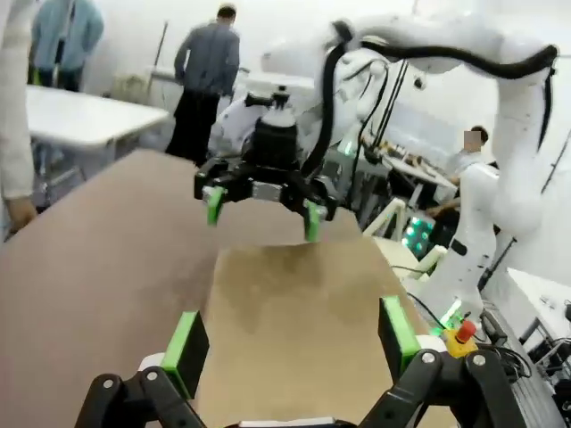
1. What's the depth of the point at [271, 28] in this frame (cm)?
It's 327.4 cm away.
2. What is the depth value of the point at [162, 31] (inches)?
I'd estimate 124.0 in.
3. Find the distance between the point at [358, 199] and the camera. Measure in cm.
I'd say 260.4 cm.
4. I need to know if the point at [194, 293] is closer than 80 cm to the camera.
Yes
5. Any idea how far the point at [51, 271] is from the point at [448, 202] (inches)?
Approximately 96.6 in.
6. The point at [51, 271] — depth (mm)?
The point at [51, 271] sits about 328 mm away.
